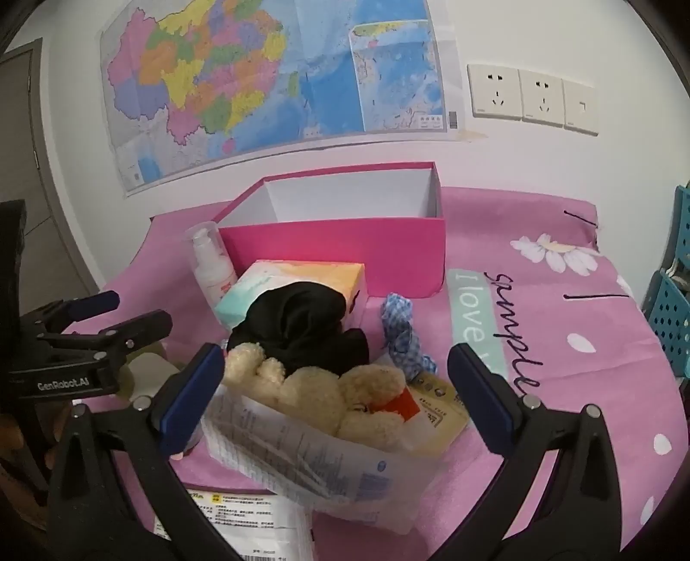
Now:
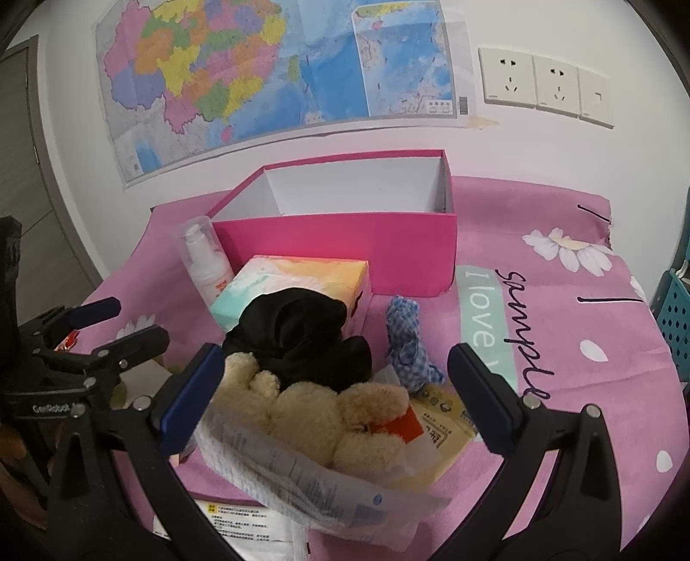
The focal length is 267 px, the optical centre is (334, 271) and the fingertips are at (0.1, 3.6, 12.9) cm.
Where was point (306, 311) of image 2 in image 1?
[311, 302]
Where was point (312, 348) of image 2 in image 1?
[314, 339]
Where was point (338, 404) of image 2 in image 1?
[340, 385]
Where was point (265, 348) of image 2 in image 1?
[271, 340]
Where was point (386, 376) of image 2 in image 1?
[383, 362]
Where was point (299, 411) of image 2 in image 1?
[304, 392]
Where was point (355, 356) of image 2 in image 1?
[354, 348]
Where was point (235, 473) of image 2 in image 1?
[241, 459]
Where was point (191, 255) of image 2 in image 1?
[198, 257]
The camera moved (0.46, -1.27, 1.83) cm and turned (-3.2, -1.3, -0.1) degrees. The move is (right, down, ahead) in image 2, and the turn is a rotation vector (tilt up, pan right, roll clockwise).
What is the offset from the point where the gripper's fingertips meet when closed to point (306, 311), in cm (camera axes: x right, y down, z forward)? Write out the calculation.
In image 1: (311, 302)
Lens distortion: small
With the camera's turn undone = (311, 302) rotated by (3.2, 1.3, 0.1) degrees = (317, 287)
Parallax in y = 287 - 311 = -24 px
Pixels from centre = 287 - 271 = 16 px
Depth = (focal length × move down - pixels from centre × move ahead) / parallax = (267 × (-1.27) - 16 × 1.83) / (-24) = (-339.09 - 29.28) / (-24) = -368.37 / (-24) = 15.3 cm
Right of the camera = (x - centre x) × depth / focal length = (306 - 334) × 15.3 / 267 = -1.6 cm
Down from the camera = (y - centre y) × depth / focal length = (311 - 271) × 15.3 / 267 = 2.3 cm
From the fingertips = (right, down, depth) - fingertips = (-1.6, 2.3, 15.3) - (0.1, 3.6, 12.9) = (-1.7, -1.3, 2.4) cm
Would the fingertips close on that exact spot? no
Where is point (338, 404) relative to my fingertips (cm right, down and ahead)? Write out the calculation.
In image 1: (340, 385)
Lens distortion: too large to triangulate
Depth by eye ≈ 12.9 cm
Right of the camera ≈ 0.2 cm
Down from the camera ≈ 7.1 cm
From the fingertips = (right, down, depth) - fingertips = (0.2, 7.1, 12.9) - (0.1, 3.6, 12.9) = (0.1, 3.5, 0.0) cm
Would the fingertips close on that exact spot? no
